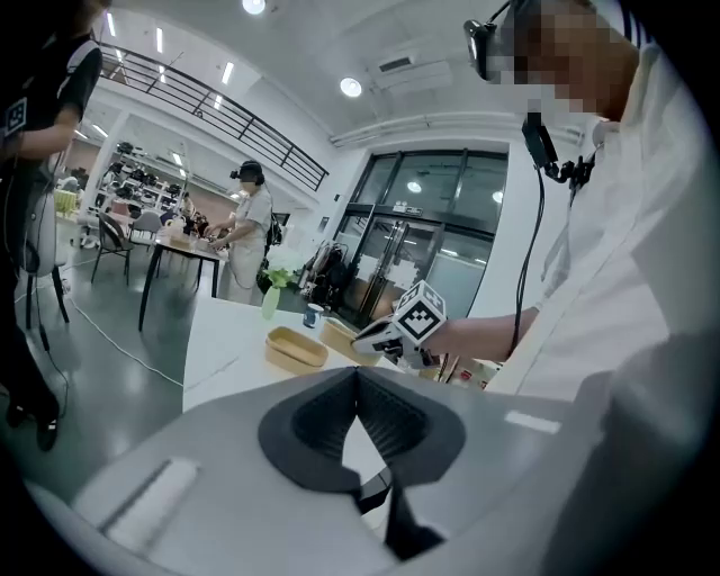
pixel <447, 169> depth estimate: 300 cm.
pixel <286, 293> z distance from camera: 370 cm.
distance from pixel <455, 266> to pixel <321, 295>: 274 cm.
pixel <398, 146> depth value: 347 cm.
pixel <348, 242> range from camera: 403 cm.
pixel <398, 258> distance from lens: 334 cm.
